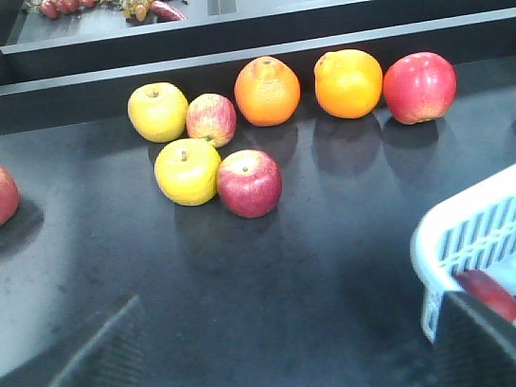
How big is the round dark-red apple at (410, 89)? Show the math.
Actual span ≈ 9.1 cm
Edge pixels: (385, 98), (455, 75)
Apparent span = √((455 − 385)² + (98 − 75)²) = 74 px
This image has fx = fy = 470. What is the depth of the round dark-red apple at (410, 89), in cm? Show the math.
Distance = focal length × actual span ÷ apparent span = 470 × 9.1 ÷ 74 = 57.8 cm
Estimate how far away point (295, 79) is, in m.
0.657
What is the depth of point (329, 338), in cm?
46.9
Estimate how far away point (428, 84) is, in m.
0.594
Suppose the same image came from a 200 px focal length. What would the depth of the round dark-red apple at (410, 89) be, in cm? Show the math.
Distance = focal length × actual span ÷ apparent span = 200 × 9.1 ÷ 74 = 24.6 cm
